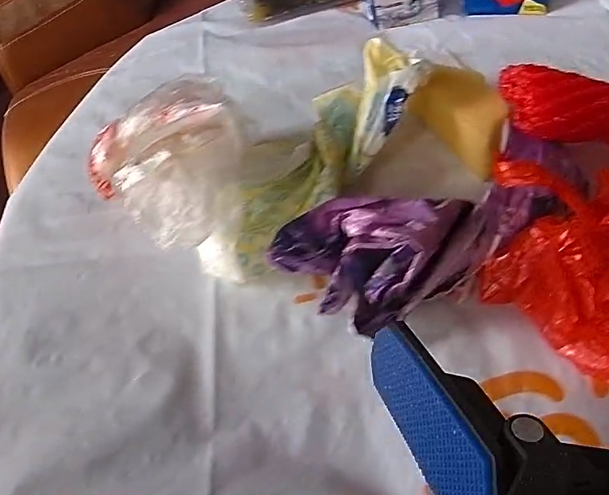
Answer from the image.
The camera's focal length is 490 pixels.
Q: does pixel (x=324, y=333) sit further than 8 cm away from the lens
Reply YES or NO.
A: YES
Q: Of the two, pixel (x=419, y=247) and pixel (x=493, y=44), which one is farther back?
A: pixel (x=493, y=44)
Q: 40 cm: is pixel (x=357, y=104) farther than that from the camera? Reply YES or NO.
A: NO
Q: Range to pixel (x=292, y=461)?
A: 14.9 cm
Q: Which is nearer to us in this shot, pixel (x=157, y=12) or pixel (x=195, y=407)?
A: pixel (x=195, y=407)
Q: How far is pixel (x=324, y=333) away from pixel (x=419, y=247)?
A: 6.3 cm
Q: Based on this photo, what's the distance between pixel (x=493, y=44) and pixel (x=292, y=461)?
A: 29.2 cm
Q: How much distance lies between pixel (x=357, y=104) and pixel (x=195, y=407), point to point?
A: 15.1 cm
